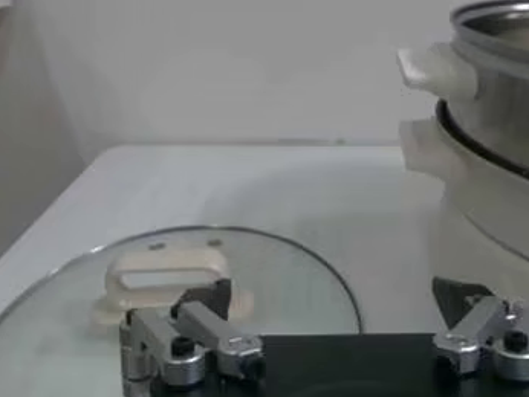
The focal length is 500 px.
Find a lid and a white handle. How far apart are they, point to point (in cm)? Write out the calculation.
Lid: pixel (43, 370), depth ~ 34.7 cm
White handle: pixel (436, 72), depth ~ 32.2 cm
Offset in the image plane ~ 33.5 cm
Depth offset = 34.7 - 32.2 = 2.5 cm
Straight-line distance = sqrt(offset in the image plane**2 + depth offset**2) = sqrt(33.5**2 + 2.5**2) = 33.6 cm
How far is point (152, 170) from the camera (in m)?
0.627
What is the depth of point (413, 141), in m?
0.378
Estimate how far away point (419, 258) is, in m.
0.464
